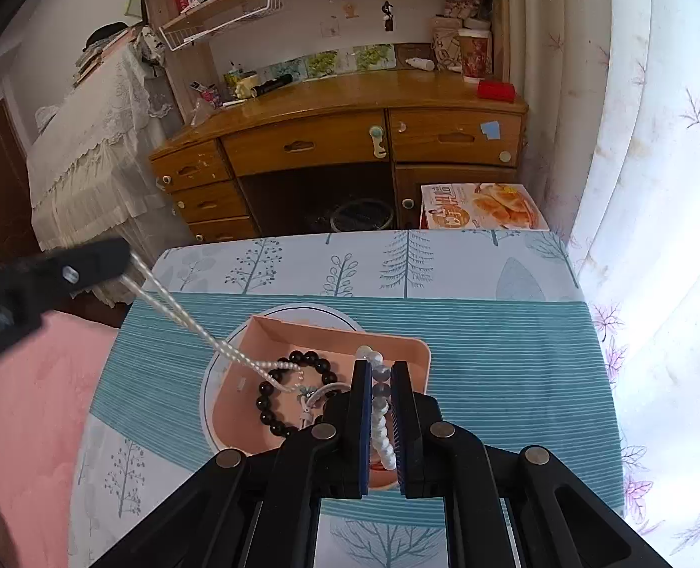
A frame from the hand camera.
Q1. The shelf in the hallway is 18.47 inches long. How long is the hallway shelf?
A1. 18.47 inches.

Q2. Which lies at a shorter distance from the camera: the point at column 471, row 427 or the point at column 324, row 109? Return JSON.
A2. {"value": "point at column 471, row 427"}

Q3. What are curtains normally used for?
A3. They are normally used to cover a window, blocking light and giving privacy.

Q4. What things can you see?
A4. I can see a wooden desk, a patterned tablecloth, a pink tray holding beaded jewellery, a food box, curtains and black gripper jaws.

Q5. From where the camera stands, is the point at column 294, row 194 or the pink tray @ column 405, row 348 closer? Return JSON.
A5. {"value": "pink tray @ column 405, row 348"}

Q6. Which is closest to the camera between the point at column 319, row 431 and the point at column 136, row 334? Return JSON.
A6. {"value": "point at column 319, row 431"}

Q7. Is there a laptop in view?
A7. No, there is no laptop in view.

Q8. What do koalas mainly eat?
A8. Koalas mainly eat eucalyptus leaves.

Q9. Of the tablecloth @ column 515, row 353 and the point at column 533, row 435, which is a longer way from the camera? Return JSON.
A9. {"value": "tablecloth @ column 515, row 353"}

